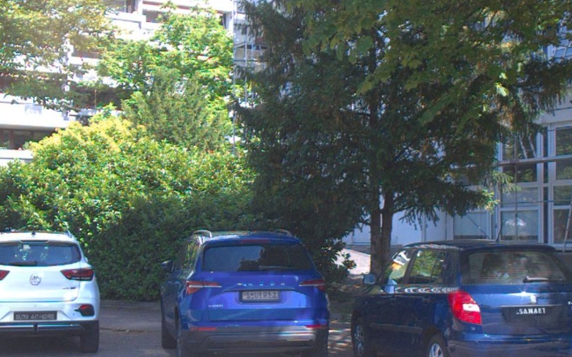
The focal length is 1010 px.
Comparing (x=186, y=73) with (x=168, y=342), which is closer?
(x=168, y=342)

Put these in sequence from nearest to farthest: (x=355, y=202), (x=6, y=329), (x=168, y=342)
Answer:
1. (x=6, y=329)
2. (x=168, y=342)
3. (x=355, y=202)

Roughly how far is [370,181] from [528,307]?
6.88 meters

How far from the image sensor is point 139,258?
65.8ft

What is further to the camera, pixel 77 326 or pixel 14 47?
pixel 14 47

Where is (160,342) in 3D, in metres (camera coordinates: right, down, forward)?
(-1.84, 2.29, 14.61)

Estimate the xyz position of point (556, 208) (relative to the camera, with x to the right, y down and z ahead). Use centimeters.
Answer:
(656, 70, 2487)

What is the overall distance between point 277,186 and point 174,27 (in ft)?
111

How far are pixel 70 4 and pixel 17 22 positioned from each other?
157cm

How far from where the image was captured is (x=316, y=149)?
55.1ft

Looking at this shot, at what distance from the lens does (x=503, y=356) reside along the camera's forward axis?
389 inches

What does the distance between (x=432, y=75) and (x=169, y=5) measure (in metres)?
39.7

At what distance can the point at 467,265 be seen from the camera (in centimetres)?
1023

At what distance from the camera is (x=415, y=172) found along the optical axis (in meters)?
16.4

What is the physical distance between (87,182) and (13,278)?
920cm

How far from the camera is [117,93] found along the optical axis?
178 ft

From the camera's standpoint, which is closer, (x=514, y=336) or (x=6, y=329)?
(x=514, y=336)

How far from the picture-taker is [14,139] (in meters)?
57.9

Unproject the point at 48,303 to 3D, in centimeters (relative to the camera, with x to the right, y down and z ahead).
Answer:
(-309, 155, 1292)

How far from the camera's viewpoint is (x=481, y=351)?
983 centimetres

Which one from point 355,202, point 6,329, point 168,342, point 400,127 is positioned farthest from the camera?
point 355,202

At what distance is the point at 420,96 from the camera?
15.7 m

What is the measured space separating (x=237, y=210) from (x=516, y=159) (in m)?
8.15
